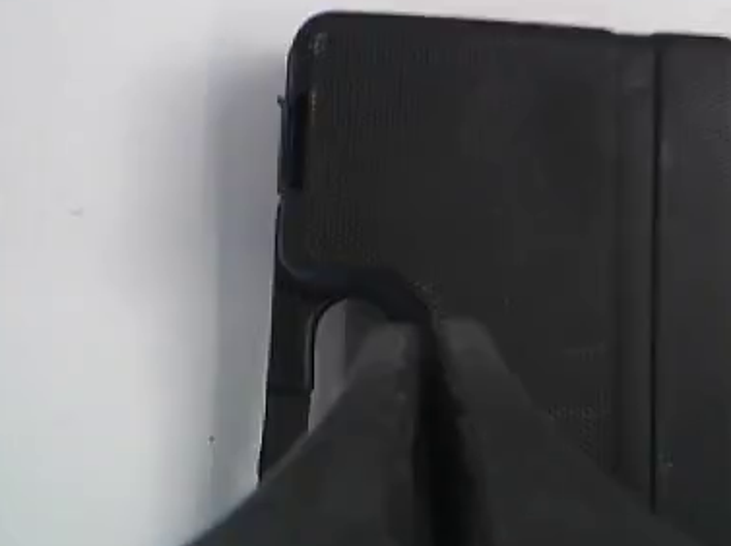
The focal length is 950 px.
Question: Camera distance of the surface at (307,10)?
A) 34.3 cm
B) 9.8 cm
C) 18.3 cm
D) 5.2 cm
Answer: A)

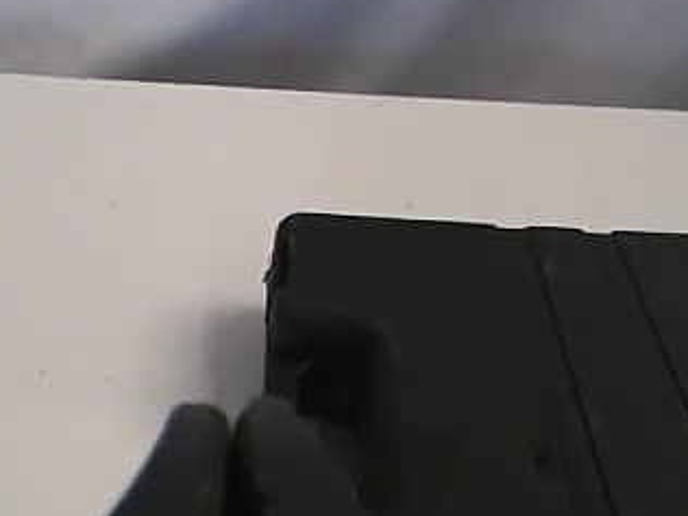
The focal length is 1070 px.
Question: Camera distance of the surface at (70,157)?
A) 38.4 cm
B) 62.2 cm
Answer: B)

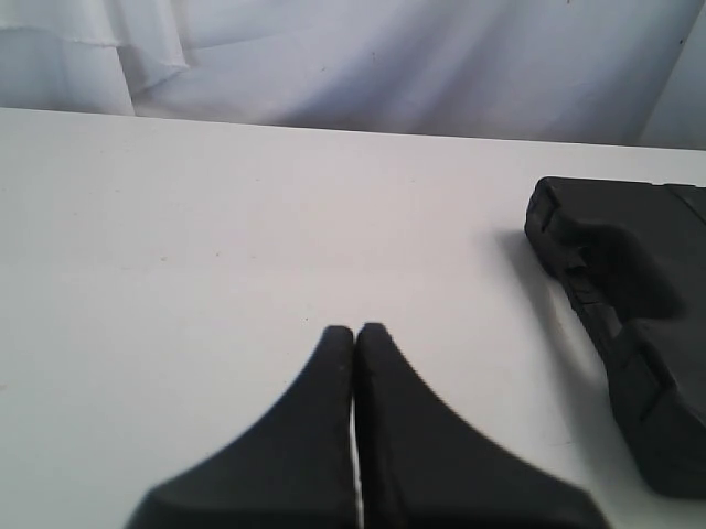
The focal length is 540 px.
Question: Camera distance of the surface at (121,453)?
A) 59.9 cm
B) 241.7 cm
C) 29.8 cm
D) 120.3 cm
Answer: C)

